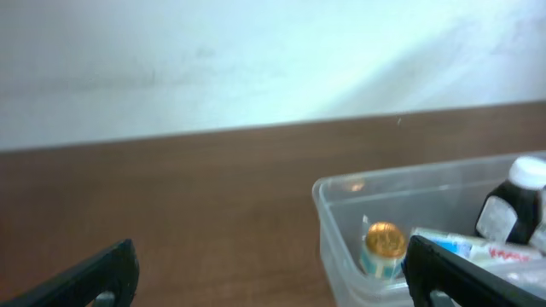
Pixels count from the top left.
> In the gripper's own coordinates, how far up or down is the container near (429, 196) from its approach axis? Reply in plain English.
Go 4.8 inches down.
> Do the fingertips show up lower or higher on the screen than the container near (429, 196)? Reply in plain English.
In the photo, the fingertips appear lower than the container near (429, 196).
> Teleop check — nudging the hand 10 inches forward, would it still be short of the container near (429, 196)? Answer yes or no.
no
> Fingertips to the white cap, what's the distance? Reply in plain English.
Something like 12.5 inches.
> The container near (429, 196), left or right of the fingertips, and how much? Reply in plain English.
7.4 inches right, approximately.
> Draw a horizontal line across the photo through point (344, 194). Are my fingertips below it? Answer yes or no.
Yes.
